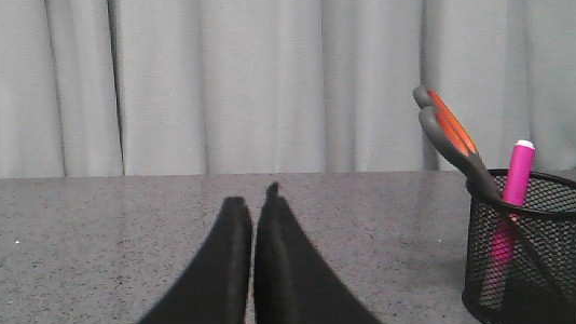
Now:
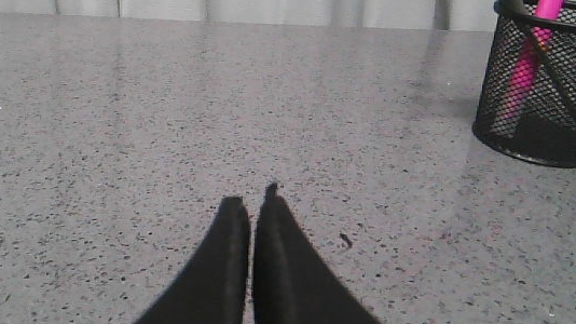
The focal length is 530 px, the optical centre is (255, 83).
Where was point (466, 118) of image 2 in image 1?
[457, 284]
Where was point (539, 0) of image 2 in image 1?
[508, 174]
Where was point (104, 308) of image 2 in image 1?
out of view
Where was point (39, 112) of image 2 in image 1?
[46, 303]
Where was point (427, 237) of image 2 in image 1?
out of view
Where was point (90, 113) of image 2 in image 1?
[94, 301]
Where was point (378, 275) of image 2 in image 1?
out of view
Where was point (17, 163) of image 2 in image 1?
out of view
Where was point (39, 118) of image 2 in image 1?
[46, 310]
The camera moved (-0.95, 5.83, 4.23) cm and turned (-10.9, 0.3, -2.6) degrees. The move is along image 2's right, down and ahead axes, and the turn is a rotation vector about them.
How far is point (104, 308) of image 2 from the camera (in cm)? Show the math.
In image 1: out of view, so can't triangulate
Depth ≈ 22.0 cm
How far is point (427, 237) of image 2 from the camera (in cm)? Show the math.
In image 1: out of view, so can't triangulate
Depth ≈ 27.7 cm
